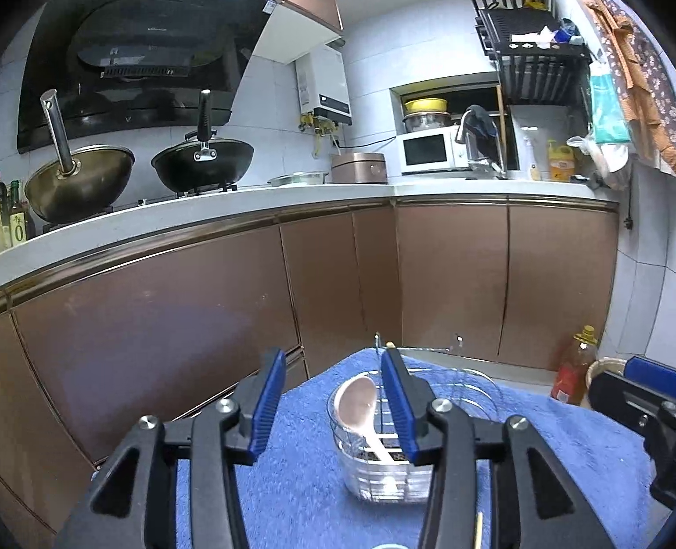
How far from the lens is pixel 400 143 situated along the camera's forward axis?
145.4cm

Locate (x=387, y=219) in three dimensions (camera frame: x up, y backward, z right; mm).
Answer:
(209, -998, 189)

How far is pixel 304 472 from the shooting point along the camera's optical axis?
0.258 meters

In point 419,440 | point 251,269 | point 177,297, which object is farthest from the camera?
point 251,269

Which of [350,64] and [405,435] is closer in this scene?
[405,435]

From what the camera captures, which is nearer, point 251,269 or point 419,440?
point 419,440

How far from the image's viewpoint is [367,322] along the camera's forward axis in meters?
0.927

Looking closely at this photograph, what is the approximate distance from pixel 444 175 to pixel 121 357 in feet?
5.151

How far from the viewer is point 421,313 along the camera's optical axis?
3.627ft

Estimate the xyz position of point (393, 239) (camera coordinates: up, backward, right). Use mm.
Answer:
(140, -1048, 218)

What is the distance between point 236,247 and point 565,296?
1.042 meters

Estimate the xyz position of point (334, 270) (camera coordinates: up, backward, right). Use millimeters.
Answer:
(12, -754, -9)

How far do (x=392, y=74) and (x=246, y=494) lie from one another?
194.3 cm

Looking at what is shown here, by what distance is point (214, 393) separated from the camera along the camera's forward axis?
1.510 feet

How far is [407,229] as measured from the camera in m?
1.040

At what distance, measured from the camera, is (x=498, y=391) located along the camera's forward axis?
1.092 ft

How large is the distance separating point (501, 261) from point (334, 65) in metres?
1.470

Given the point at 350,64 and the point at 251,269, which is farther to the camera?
the point at 350,64

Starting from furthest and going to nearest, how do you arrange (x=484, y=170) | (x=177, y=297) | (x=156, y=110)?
(x=484, y=170) > (x=156, y=110) > (x=177, y=297)

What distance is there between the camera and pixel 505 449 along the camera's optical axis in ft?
0.187

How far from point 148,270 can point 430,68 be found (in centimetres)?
173.0

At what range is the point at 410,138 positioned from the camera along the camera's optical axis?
1404 millimetres

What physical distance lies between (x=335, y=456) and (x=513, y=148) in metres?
1.535
